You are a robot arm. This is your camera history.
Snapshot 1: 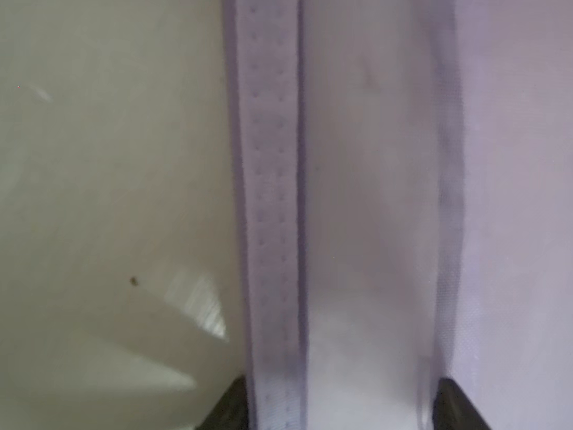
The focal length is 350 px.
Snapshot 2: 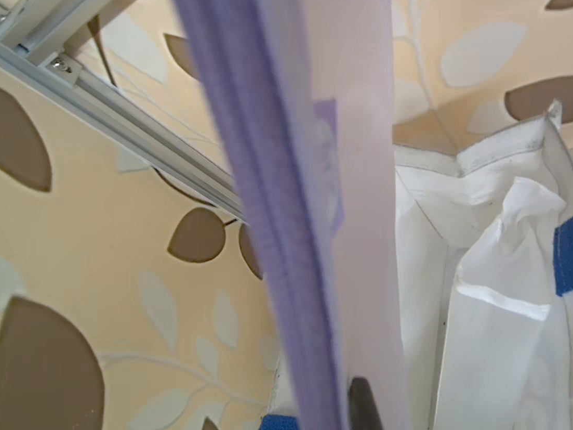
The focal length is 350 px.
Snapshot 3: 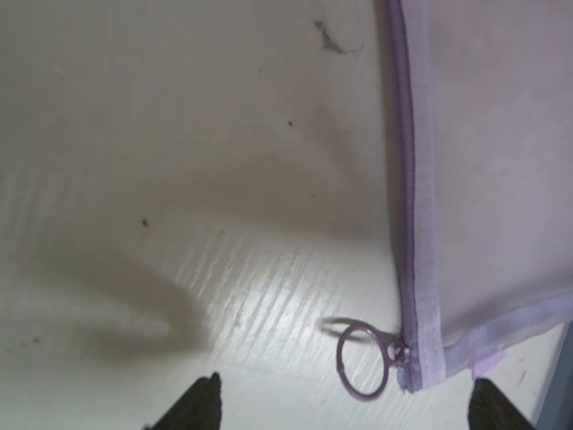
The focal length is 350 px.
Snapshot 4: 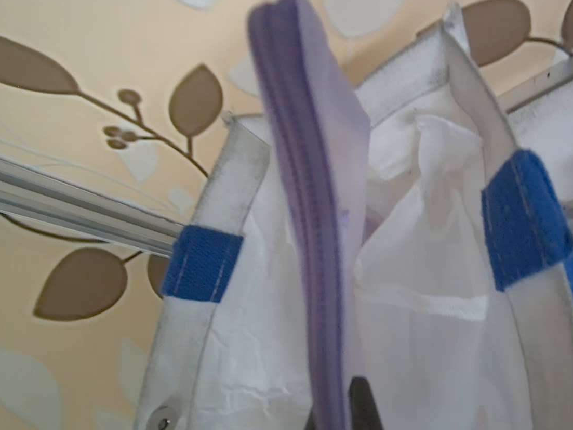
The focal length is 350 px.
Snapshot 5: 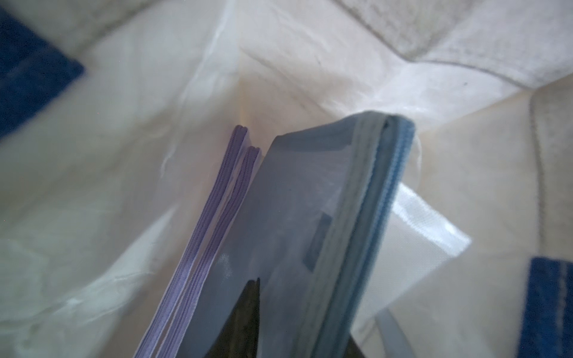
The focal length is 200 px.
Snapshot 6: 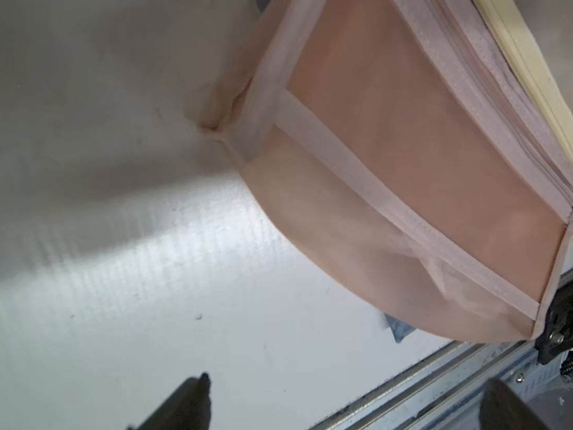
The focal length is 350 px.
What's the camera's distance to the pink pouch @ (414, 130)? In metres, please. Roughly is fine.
roughly 0.15 metres
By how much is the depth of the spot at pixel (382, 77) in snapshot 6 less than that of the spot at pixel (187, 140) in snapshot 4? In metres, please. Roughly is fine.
0.24 metres
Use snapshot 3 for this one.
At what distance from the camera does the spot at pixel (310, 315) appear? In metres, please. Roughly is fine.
roughly 0.12 metres
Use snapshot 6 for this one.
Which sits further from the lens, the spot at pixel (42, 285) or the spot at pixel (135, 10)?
the spot at pixel (42, 285)
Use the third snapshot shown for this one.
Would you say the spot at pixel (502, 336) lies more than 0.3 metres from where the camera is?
no
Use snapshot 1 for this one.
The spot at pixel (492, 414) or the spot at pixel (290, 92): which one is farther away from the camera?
the spot at pixel (492, 414)
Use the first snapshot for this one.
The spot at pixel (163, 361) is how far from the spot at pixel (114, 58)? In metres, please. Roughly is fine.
roughly 0.06 metres
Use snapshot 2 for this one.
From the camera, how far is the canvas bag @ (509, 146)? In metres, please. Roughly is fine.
roughly 0.21 metres
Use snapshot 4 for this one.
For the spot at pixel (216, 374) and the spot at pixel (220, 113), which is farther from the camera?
the spot at pixel (220, 113)
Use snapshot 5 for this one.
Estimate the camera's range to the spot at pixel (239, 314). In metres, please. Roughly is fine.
roughly 0.07 metres
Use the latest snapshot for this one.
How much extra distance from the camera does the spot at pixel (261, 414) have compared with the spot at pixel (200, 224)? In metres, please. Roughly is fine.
roughly 0.05 metres
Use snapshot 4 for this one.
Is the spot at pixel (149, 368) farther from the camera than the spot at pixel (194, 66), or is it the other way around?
the spot at pixel (194, 66)
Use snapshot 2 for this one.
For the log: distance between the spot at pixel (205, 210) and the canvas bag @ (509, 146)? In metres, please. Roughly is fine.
roughly 0.40 metres
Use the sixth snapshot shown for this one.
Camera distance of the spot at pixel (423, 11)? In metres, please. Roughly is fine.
roughly 0.13 metres
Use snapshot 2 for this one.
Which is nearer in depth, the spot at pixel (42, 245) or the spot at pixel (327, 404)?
the spot at pixel (327, 404)
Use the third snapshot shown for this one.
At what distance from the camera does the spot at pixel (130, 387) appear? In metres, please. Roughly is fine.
roughly 0.12 metres
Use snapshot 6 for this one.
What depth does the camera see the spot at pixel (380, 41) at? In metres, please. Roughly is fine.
roughly 0.13 metres
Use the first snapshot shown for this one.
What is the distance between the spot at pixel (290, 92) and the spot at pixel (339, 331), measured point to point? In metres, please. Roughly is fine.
roughly 0.06 metres
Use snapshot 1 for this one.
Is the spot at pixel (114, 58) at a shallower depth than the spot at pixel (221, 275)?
yes
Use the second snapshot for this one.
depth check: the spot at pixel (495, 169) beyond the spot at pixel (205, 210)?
no
